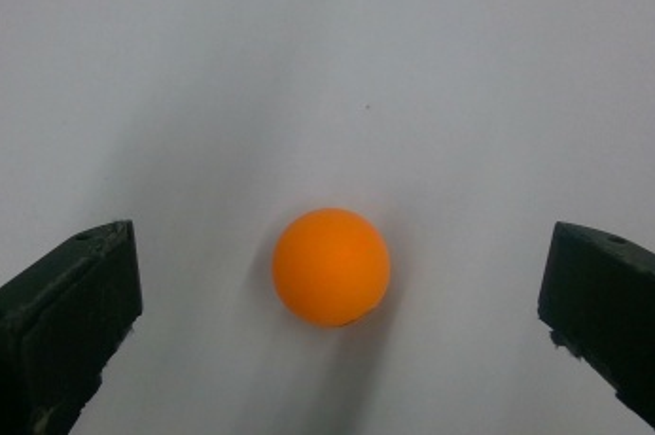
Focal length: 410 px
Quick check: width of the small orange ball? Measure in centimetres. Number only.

4.2

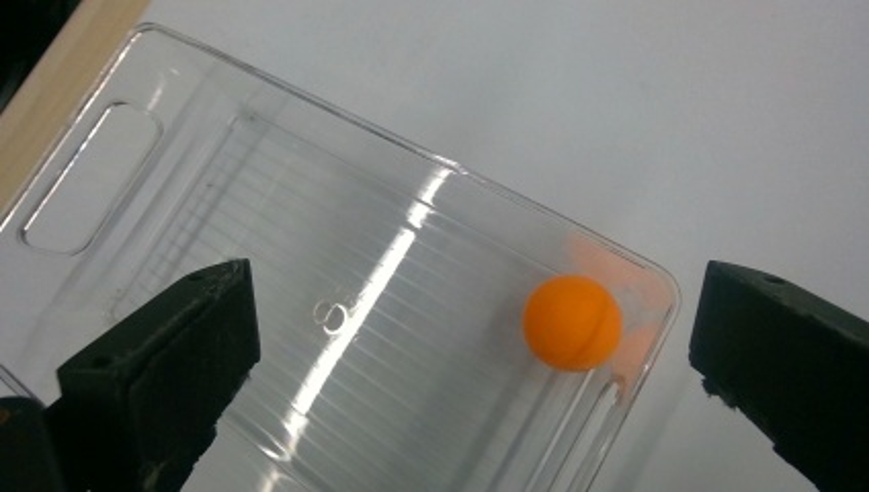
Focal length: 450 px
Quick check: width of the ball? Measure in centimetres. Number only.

4.0

